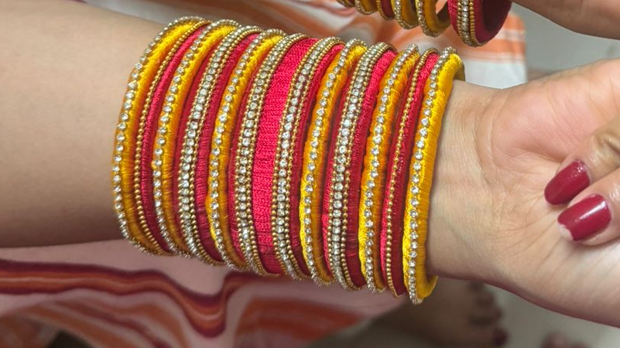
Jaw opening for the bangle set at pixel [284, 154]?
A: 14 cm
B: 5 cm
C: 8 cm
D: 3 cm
C
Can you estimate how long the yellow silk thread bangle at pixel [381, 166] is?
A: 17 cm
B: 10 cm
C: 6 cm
C
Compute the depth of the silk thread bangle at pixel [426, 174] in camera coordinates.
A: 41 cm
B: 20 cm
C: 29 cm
C
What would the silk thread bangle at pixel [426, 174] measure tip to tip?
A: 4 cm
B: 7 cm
B
